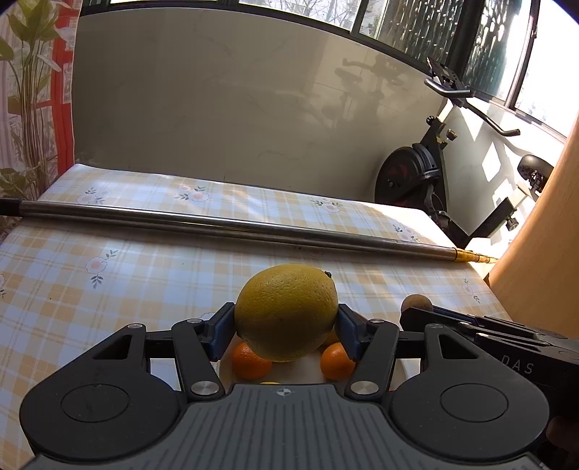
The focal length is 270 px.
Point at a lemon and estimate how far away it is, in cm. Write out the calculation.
Position in the image: (286, 309)
Endpoints: (234, 312), (336, 312)
Span in the image = 336 - 234 = 102 px
Actual span ~ 5.1 cm
Distance = focal length * actual span / span in the image = 270 * 5.1 / 102 = 13.5 cm
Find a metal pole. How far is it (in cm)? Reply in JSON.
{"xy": [240, 229], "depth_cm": 39.1}
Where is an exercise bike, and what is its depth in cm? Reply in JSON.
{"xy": [411, 178], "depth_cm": 122.9}
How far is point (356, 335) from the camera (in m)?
0.102
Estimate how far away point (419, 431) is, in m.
0.041
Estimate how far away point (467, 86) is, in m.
1.228
